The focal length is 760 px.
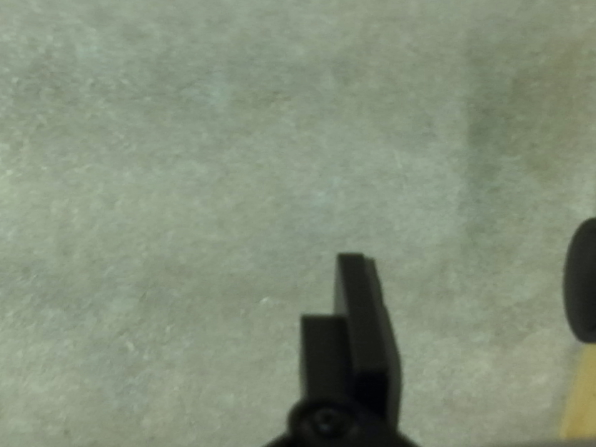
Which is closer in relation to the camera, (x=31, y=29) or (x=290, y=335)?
(x=31, y=29)

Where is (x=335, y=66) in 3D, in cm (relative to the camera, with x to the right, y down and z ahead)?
(1.0, -4.1, 20.2)

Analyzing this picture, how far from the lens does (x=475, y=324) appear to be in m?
0.239

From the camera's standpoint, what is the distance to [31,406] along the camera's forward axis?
24.2 cm

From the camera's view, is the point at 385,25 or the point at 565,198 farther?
the point at 565,198

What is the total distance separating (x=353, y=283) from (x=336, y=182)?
0.085 metres

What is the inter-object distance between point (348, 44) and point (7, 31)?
0.285 ft

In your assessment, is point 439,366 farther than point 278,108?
Yes

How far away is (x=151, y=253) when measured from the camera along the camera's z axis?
22.1 cm

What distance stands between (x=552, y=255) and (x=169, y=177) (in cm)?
11.6

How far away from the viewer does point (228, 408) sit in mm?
247

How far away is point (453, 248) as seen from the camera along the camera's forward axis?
227 millimetres

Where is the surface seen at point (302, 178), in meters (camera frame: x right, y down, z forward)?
(0.001, -0.013, 0.215)

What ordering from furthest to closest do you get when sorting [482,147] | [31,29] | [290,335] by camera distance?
[290,335] > [482,147] > [31,29]

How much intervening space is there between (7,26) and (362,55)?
0.091 metres

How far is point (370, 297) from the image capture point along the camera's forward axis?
0.130 metres

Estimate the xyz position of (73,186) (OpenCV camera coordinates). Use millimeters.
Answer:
(-63, -10, 211)

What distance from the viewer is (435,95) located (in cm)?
20.7

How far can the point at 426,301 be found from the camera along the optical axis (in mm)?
234

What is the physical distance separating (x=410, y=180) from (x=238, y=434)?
0.339ft

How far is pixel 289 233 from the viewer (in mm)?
221

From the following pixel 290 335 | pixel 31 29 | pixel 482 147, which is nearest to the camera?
pixel 31 29

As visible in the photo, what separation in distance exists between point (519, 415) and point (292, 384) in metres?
0.078
